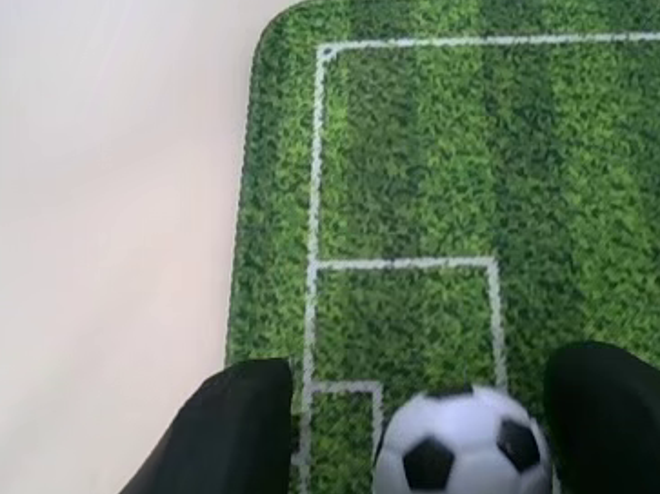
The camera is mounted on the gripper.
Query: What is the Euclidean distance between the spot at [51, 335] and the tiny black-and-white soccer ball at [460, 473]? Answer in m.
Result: 0.073 m
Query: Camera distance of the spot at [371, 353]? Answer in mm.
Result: 109 mm
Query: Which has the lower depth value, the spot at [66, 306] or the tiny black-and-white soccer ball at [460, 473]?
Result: the tiny black-and-white soccer ball at [460, 473]
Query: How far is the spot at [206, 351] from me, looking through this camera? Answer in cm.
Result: 11.5 cm
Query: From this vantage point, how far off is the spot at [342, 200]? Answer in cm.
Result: 12.3 cm
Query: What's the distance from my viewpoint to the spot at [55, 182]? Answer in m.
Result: 0.136 m
